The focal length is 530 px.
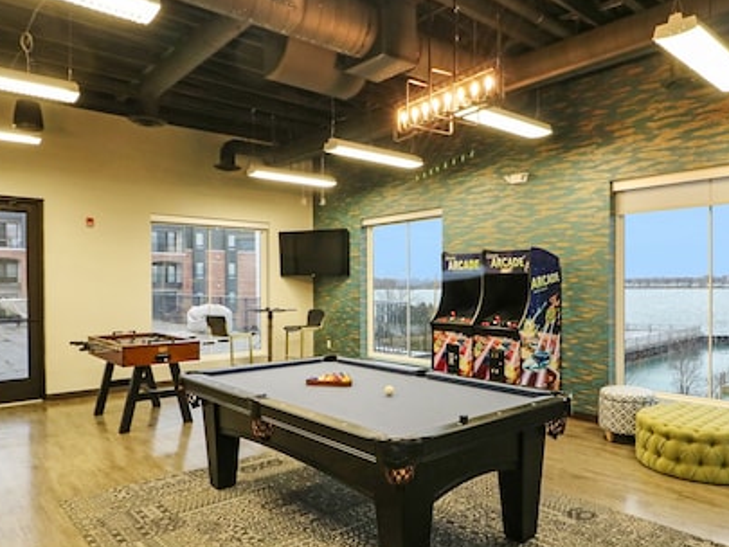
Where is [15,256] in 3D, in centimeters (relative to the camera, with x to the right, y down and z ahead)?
(-424, -19, 725)

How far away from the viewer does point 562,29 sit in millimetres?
4762

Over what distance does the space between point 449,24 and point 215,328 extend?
5.16m

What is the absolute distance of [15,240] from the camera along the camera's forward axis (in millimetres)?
7278

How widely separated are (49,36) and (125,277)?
3283 mm

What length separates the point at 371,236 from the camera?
28.9 feet

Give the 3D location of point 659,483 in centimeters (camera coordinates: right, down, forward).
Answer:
(217, 154, 362)

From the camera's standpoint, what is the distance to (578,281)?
545 centimetres

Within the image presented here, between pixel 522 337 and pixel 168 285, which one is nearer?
pixel 522 337

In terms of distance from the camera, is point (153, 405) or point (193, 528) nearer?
point (193, 528)

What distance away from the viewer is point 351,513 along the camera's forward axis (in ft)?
11.1

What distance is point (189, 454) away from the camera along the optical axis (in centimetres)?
483

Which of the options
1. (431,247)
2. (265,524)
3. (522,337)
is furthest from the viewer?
(431,247)

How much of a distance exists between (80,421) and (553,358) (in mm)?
5068

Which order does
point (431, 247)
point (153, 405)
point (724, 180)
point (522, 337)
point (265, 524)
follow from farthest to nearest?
point (431, 247) → point (153, 405) → point (522, 337) → point (724, 180) → point (265, 524)

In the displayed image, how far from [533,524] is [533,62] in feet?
12.7

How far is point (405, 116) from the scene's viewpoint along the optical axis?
4625mm

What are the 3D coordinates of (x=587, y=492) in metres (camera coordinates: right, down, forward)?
(1.58, 1.55, 3.55)

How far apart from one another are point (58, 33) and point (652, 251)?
20.1 ft

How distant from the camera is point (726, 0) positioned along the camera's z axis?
11.2 feet

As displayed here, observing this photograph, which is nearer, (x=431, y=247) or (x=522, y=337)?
(x=522, y=337)

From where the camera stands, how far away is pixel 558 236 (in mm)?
5668

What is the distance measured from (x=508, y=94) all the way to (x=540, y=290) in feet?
6.64
